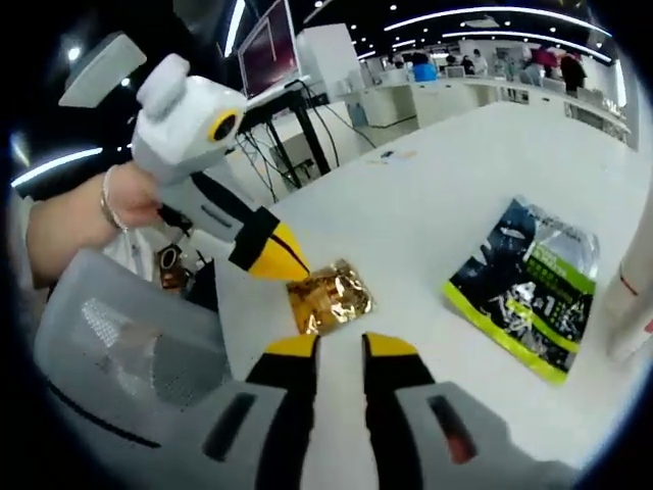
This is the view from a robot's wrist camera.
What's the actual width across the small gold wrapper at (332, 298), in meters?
0.062 m
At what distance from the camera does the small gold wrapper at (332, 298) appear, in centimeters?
Somewhere near 16.6 cm.
